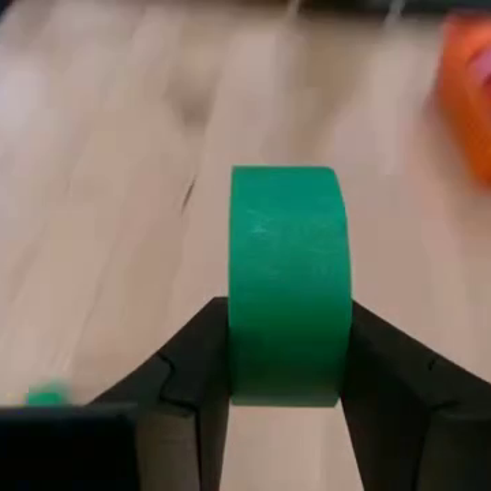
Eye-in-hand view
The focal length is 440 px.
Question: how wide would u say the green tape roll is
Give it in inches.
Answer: approx. 0.9 inches

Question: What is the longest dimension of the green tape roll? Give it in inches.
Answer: approx. 2.1 inches

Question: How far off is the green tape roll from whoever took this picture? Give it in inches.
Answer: approx. 3.4 inches

